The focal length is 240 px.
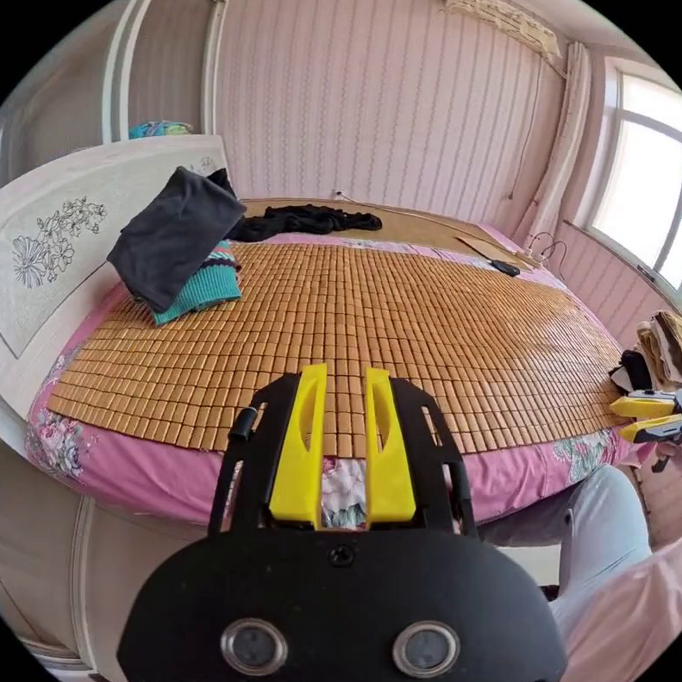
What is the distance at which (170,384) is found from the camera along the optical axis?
1.495ft

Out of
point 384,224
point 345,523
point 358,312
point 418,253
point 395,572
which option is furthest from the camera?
point 384,224

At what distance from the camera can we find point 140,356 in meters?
0.504

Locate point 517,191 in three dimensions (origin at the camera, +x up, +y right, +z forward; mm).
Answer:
(1439, 1605, 1664)

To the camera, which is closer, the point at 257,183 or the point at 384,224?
the point at 384,224

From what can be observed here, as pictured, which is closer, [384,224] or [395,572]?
[395,572]

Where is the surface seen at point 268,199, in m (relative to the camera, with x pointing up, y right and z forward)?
(1.152, -0.588, 1.758)

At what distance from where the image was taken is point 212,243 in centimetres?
60.7

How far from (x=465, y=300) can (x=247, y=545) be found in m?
0.916

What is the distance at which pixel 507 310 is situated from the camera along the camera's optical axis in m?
0.794

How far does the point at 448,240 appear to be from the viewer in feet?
4.291

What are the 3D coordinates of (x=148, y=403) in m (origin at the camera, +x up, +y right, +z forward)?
(-0.121, -0.413, 0.414)

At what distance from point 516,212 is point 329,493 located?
8.865 feet

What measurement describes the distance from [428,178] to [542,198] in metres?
1.095

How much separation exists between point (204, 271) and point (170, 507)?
1.956ft

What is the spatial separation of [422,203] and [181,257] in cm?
194.3

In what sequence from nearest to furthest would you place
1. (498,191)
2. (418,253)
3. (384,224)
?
(418,253) < (384,224) < (498,191)

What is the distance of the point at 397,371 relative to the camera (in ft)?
1.736

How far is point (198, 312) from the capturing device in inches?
25.26

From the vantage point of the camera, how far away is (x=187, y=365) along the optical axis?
49.8 cm

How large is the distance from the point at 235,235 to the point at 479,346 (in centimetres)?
112.1

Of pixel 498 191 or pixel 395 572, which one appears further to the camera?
pixel 498 191

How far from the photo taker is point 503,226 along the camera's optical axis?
192.2 cm
